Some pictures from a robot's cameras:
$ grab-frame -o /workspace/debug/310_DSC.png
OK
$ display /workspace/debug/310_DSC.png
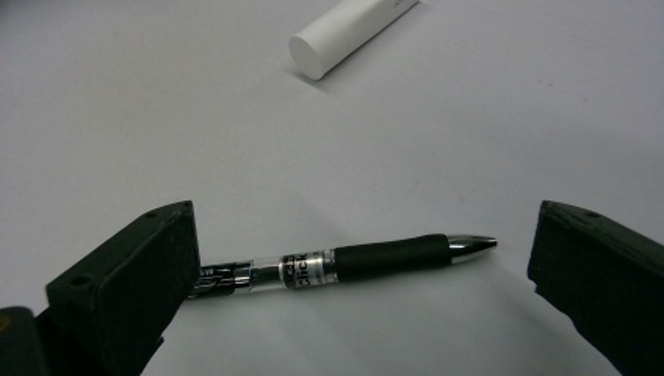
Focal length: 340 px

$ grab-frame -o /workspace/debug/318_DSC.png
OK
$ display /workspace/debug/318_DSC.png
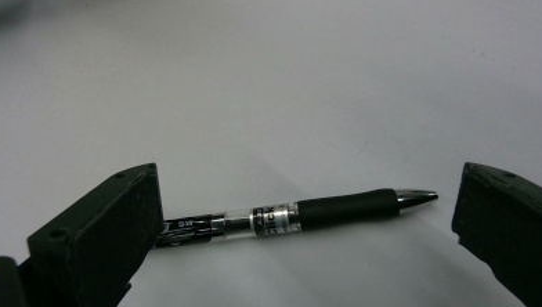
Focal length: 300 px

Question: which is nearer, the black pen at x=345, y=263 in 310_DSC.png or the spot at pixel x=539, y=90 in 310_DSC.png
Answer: black pen at x=345, y=263 in 310_DSC.png

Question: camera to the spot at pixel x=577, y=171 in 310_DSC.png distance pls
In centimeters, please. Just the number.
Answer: 13.0

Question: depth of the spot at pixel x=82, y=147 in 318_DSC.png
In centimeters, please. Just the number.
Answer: 17.1

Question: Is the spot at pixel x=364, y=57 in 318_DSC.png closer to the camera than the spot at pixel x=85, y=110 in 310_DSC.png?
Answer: yes

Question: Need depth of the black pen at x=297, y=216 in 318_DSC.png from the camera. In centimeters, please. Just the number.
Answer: 11.9

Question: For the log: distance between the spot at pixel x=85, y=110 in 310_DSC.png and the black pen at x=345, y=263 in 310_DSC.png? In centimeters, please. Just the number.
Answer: 19.2

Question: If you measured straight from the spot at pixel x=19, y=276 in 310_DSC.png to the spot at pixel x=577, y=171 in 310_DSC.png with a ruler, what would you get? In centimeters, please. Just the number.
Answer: 23.5

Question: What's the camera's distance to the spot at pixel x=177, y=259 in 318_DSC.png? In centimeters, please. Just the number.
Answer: 12.9

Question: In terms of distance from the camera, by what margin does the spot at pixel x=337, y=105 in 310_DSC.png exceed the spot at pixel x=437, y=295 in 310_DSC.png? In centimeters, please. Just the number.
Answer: 5.5

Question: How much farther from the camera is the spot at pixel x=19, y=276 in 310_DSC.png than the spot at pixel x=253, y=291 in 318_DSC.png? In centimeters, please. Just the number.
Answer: 3.0

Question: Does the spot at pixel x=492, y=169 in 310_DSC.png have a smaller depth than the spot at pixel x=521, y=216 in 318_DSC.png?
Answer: no

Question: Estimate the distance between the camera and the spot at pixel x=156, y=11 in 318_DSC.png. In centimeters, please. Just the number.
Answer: 22.3

